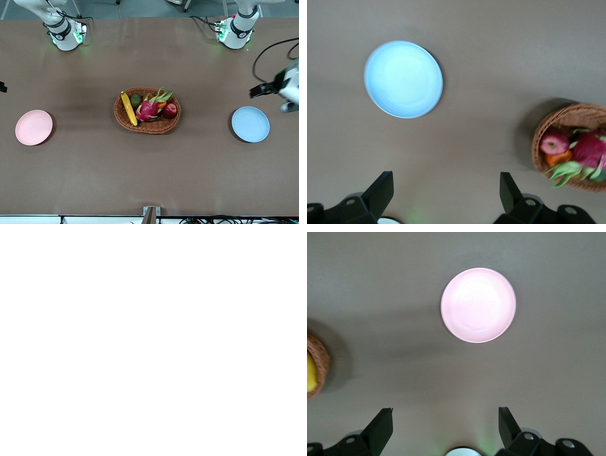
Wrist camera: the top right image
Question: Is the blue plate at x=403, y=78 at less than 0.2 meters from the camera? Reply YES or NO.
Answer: NO

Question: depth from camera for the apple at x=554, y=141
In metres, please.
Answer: 0.460 meters

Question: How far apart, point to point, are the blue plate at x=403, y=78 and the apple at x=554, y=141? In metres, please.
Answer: 0.428 meters

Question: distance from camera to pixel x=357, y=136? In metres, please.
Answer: 0.541 meters

